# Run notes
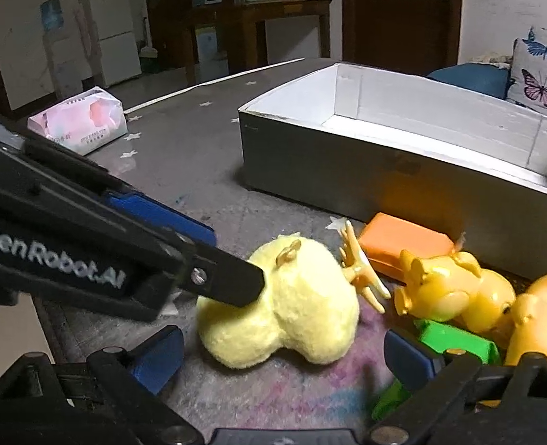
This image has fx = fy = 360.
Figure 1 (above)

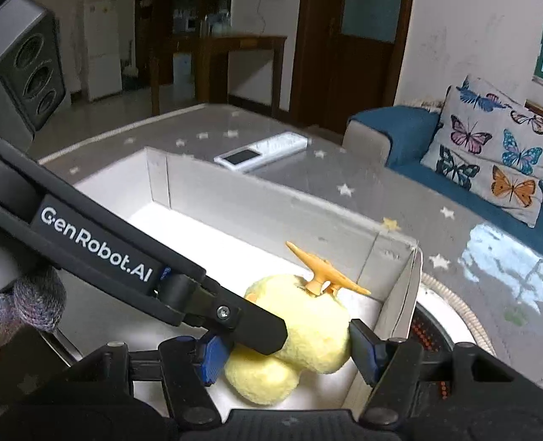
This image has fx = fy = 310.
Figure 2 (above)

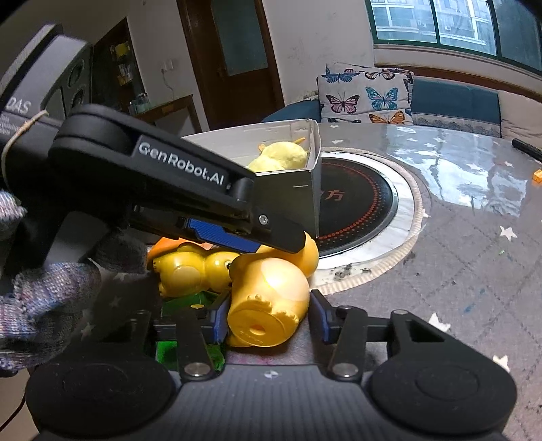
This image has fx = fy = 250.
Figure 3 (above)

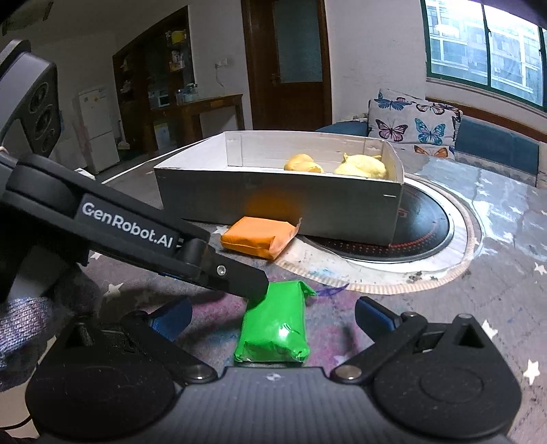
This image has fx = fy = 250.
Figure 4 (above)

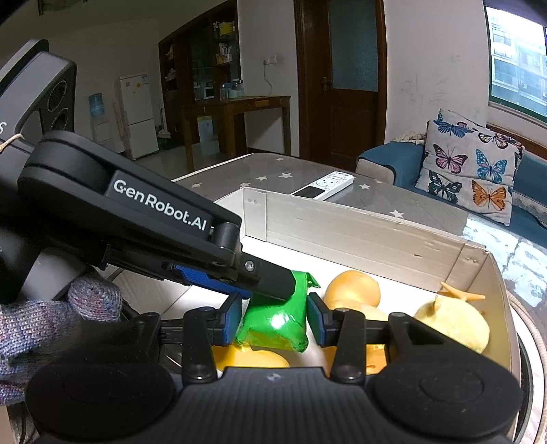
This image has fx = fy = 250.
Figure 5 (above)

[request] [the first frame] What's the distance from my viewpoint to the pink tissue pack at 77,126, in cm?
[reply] The camera is 39.6 centimeters from the pink tissue pack at 77,126.
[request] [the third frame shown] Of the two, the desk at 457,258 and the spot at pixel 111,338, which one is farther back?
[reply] The desk at 457,258.
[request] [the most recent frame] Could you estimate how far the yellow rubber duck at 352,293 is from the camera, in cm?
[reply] 18.1 centimeters or so.
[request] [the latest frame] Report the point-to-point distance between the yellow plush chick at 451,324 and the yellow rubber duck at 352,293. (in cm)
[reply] Straight line: 8.0 centimeters.
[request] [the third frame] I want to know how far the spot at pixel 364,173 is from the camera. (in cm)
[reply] 32.5 centimeters, roughly.
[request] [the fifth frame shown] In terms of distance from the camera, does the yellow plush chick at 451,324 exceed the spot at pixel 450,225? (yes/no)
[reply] no
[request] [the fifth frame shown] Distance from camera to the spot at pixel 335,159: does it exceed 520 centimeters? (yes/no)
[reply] no
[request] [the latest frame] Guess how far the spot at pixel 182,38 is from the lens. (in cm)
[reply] I'd estimate 295.5 centimeters.
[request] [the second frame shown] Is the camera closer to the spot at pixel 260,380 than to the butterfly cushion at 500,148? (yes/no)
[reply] yes
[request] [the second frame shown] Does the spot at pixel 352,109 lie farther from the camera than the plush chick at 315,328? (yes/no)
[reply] yes
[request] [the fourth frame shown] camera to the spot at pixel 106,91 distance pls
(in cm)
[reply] The depth is 304.1 centimeters.
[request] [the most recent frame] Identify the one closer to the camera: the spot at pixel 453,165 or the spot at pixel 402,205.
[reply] Going with the spot at pixel 402,205.
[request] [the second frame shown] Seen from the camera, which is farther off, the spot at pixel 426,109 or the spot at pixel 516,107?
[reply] the spot at pixel 426,109
